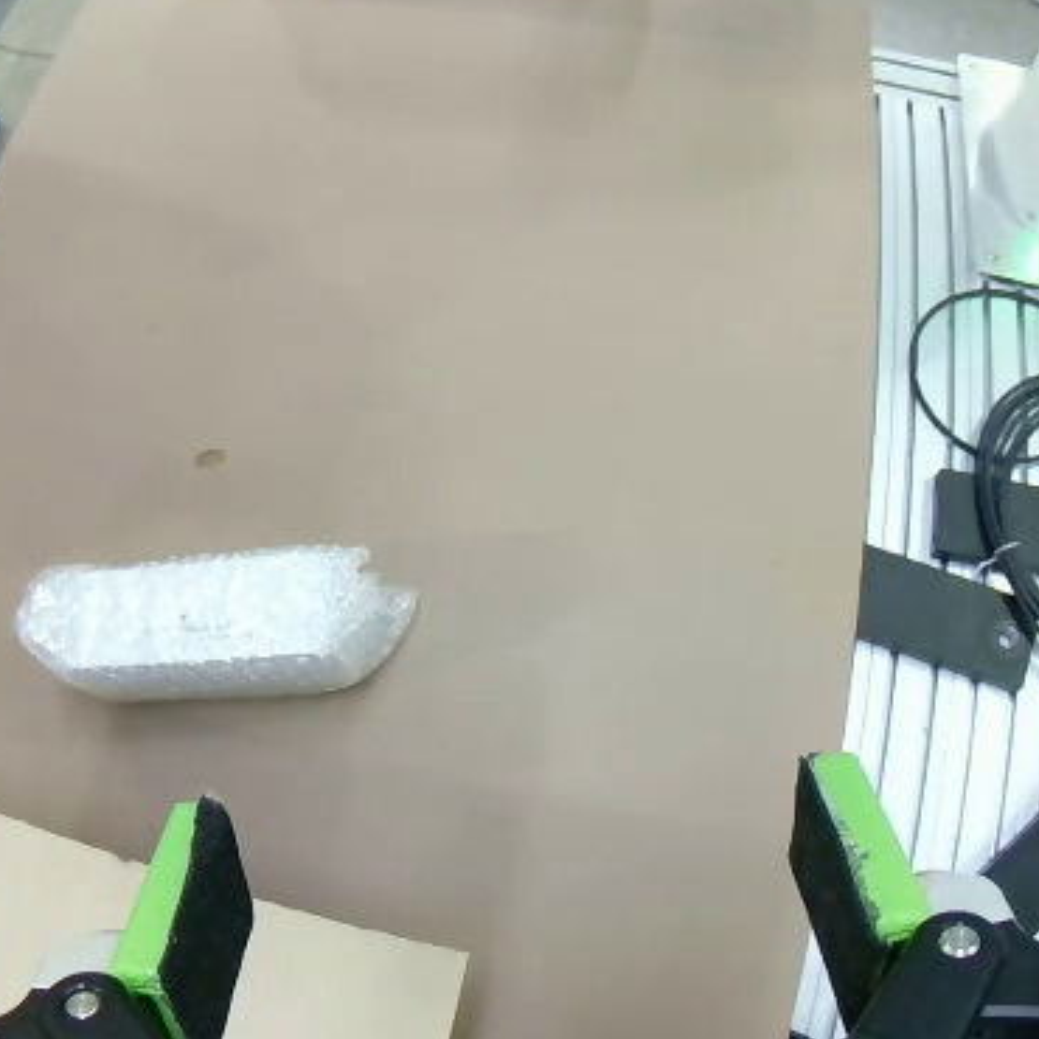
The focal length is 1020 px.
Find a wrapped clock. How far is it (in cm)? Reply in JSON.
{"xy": [217, 627], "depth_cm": 44.2}
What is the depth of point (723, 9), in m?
0.632
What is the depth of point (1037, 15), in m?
1.694
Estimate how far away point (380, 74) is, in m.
0.640
